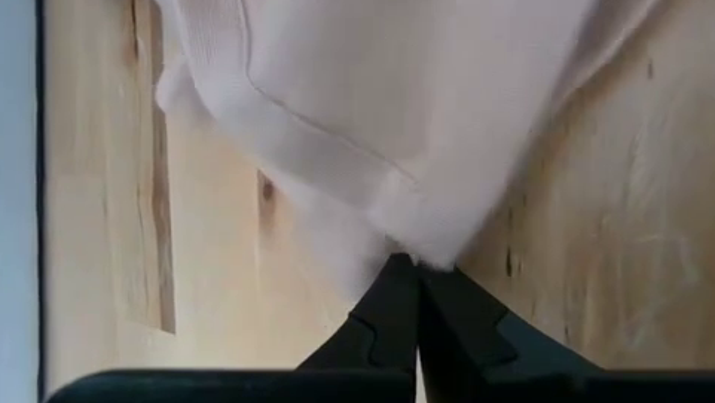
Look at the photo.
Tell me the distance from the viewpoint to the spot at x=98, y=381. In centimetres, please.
~3.5 centimetres

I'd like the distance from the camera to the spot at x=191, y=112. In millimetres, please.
~153 millimetres

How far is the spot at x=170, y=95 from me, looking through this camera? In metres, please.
~0.157 metres

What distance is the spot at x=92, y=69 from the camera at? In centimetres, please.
~19.2 centimetres

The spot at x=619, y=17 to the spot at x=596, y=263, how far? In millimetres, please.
~44 millimetres

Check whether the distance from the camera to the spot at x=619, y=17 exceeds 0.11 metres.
no

